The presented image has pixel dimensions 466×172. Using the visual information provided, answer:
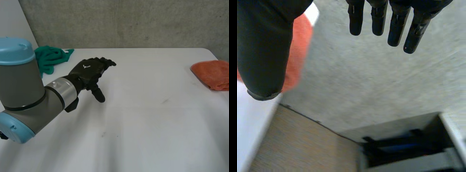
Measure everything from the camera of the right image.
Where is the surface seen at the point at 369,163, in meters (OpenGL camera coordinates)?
(0.182, -0.738, -1.321)

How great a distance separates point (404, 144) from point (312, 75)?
40.80 inches

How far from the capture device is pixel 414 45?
12.4cm

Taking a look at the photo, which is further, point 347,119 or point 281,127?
point 347,119

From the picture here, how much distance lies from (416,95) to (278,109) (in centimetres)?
86.2

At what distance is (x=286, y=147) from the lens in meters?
0.845

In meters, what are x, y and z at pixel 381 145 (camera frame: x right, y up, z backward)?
(0.293, -0.581, -1.335)

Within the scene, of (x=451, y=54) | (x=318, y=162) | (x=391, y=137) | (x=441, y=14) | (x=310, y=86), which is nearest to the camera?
(x=441, y=14)

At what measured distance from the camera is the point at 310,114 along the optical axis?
1057mm

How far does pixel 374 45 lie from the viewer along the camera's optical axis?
632mm

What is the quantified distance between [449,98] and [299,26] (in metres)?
0.943

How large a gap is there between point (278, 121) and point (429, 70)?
91.2 cm

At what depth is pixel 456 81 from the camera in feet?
2.527

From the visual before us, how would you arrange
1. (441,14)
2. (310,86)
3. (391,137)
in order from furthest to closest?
(391,137) > (310,86) > (441,14)

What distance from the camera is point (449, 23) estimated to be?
55.4 cm

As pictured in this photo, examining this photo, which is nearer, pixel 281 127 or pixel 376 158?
pixel 281 127

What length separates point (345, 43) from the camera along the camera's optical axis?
0.628m

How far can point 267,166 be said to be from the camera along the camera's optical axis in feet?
2.424

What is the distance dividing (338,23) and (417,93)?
0.614 metres

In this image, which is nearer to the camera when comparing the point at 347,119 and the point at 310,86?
the point at 310,86

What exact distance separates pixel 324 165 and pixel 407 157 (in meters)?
0.738

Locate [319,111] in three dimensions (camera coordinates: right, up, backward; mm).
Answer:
(-221, -194, -1025)

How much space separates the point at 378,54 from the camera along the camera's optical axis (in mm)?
662
